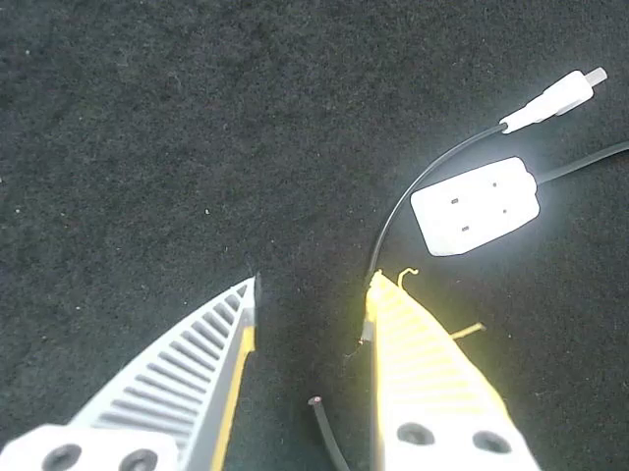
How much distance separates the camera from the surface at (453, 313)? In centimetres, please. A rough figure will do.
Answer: 19 centimetres
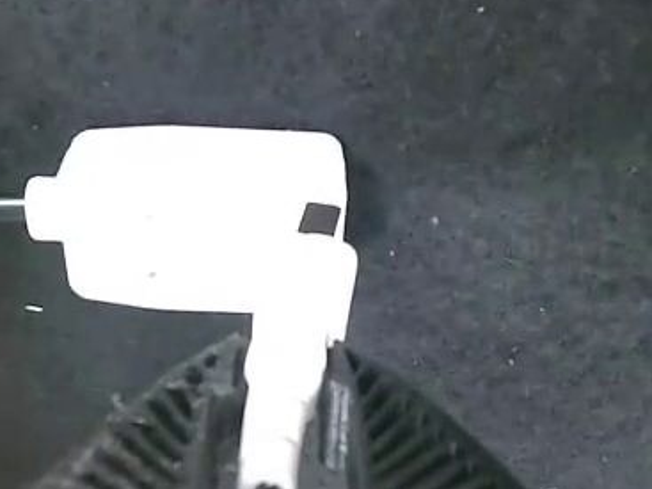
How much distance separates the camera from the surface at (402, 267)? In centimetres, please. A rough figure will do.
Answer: 17 centimetres
